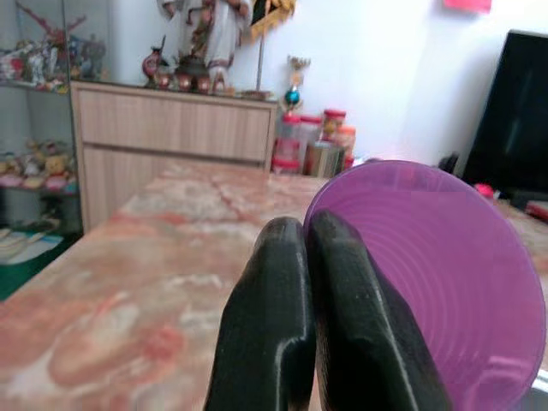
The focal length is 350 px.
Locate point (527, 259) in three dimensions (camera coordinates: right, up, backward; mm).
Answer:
(76, -17, -105)

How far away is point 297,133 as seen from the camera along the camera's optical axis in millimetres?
1249

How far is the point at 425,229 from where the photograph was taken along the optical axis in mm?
127

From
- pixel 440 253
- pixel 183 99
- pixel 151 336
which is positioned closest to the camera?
pixel 440 253

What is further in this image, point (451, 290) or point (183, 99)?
point (183, 99)

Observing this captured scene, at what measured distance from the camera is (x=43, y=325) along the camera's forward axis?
11.99 inches

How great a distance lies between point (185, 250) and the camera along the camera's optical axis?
469 millimetres

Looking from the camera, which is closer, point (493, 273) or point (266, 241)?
point (266, 241)

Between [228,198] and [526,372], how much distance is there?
0.622 m

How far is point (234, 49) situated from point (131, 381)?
123.9cm

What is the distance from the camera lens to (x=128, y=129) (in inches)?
39.97

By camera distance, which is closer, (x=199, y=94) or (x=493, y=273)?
(x=493, y=273)

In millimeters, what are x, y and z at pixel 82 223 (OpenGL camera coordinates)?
(-634, -62, -1127)

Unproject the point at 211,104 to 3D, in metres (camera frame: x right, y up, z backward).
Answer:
(-0.185, 0.284, -0.984)

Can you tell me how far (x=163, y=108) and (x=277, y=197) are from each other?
0.488 metres

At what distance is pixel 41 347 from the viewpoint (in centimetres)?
28.1

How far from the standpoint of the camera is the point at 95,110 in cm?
100.0

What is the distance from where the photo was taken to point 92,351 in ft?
0.930

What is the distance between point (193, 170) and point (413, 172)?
772mm

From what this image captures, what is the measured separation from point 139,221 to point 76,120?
0.659 m

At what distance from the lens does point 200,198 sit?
0.671 metres

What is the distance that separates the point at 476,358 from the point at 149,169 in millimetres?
1061

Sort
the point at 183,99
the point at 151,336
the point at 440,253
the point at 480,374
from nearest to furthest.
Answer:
the point at 480,374
the point at 440,253
the point at 151,336
the point at 183,99
